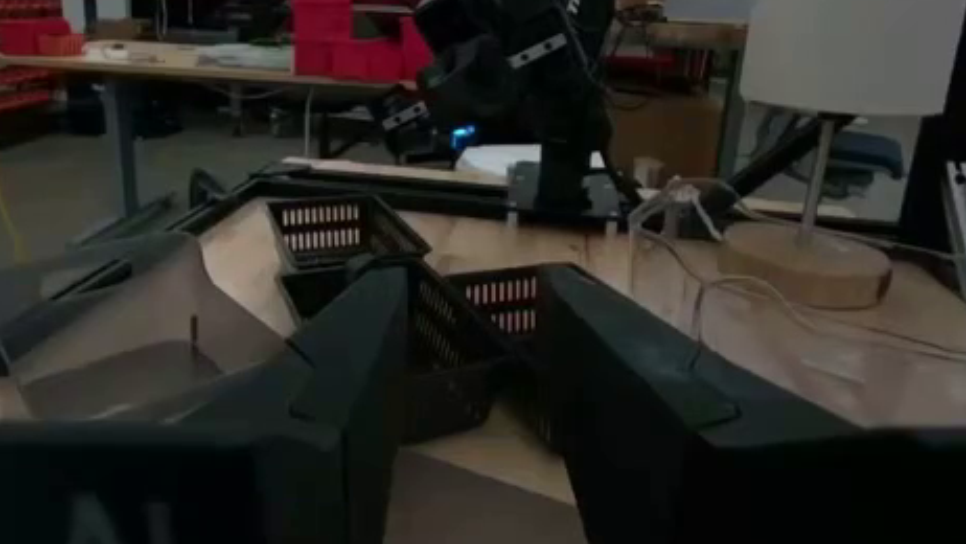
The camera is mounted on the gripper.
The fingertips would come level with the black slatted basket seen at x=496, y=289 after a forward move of 34.4 cm.
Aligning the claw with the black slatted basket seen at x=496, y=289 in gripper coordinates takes 4.4 cm right and 18.9 cm down.
